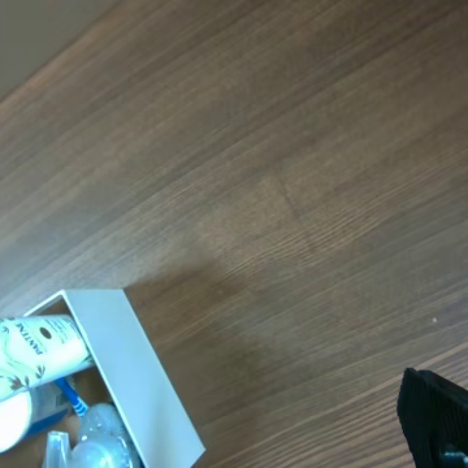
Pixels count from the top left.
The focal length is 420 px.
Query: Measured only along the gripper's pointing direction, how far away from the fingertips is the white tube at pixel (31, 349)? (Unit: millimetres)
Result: 174
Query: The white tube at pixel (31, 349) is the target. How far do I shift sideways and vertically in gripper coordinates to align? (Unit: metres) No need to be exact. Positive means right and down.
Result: -0.13, 0.14
